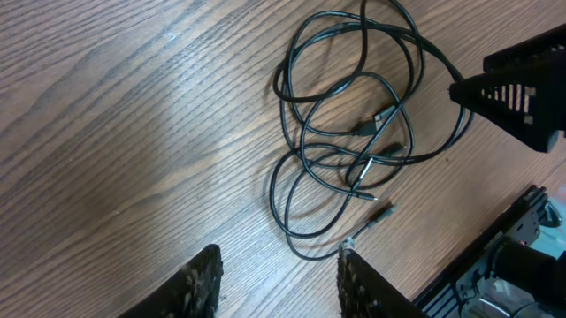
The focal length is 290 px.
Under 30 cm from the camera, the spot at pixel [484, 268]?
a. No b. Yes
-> a. No
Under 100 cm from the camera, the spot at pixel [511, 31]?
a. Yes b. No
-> a. Yes
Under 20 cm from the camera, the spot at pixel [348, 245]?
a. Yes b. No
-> b. No
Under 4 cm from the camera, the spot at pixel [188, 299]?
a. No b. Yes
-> a. No
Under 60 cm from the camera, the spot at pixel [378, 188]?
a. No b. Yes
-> b. Yes
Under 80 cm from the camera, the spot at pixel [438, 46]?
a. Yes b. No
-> a. Yes
